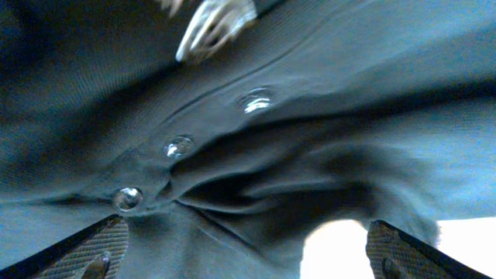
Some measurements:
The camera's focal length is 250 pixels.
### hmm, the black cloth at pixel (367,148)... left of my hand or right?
From what I can see, right.

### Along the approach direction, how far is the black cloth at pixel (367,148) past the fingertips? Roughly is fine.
Around 0.04 m to go.

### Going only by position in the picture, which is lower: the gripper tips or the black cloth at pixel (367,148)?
The gripper tips are lower in the picture.

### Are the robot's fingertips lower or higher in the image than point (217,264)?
In the image, the robot's fingertips appear higher than point (217,264).

